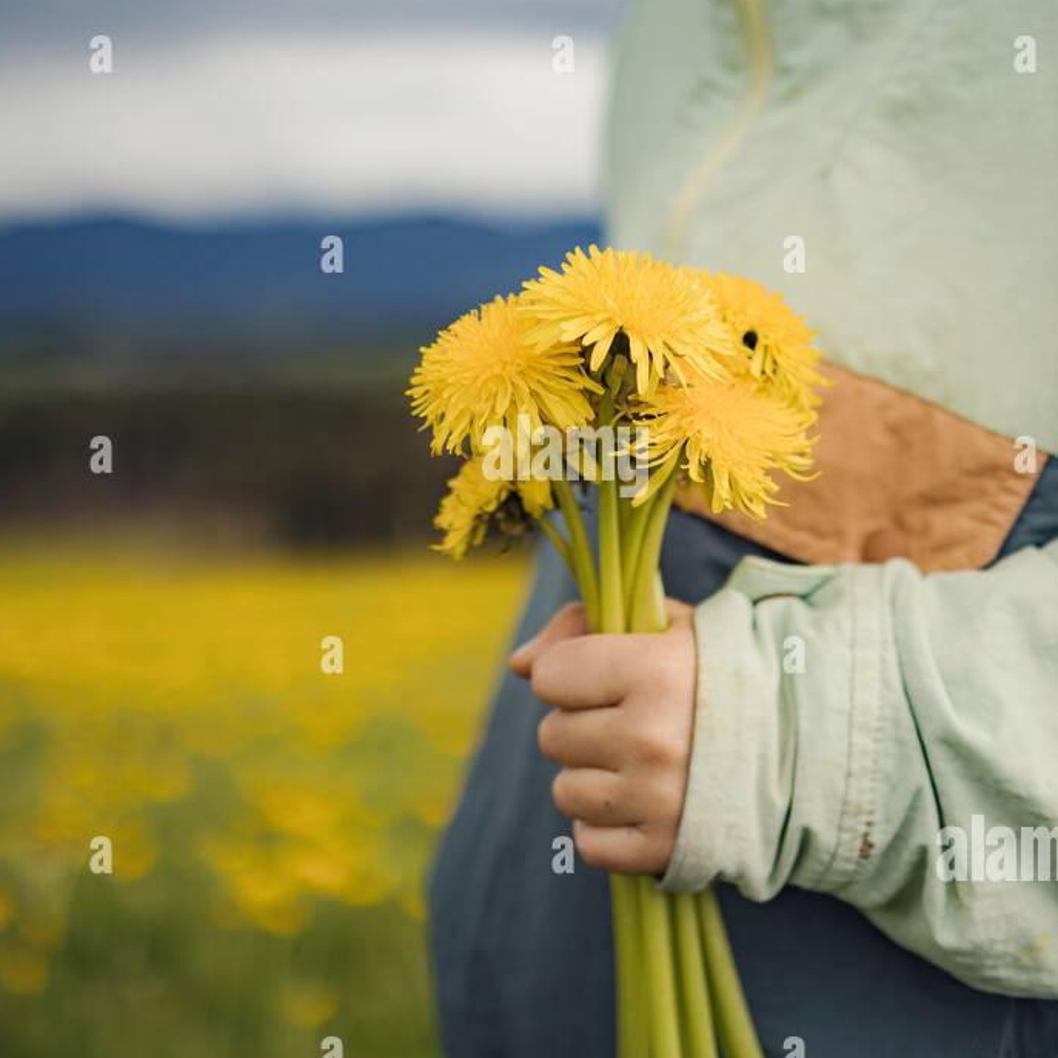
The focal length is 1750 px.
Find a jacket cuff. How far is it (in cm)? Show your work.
Pixel: (783, 732)
Endpoints: (758, 900), (803, 567)
Span in pixels = √((803 − 758)² + (900 − 567)²) = 336 px
Real span ≈ 7.8 cm
Distance = focal length × real span ÷ span in pixels = 1750 × 7.8 ÷ 336 = 40.6 cm
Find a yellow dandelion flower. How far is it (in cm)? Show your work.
Pixel: (630, 316)
Endpoints: (524, 285), (733, 345)
Span in pixels = √((733 − 524)² + (345 − 285)²) = 217 px
Real span ≈ 4.8 cm
Distance = focal length × real span ÷ span in pixels = 1750 × 4.8 ÷ 217 = 38.7 cm
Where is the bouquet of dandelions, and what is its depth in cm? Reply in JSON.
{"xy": [632, 447], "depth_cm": 39.8}
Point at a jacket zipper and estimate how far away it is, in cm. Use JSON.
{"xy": [752, 37], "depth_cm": 51.6}
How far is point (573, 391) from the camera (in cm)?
39.6
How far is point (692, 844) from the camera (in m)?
0.404
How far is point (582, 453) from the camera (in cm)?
40.6
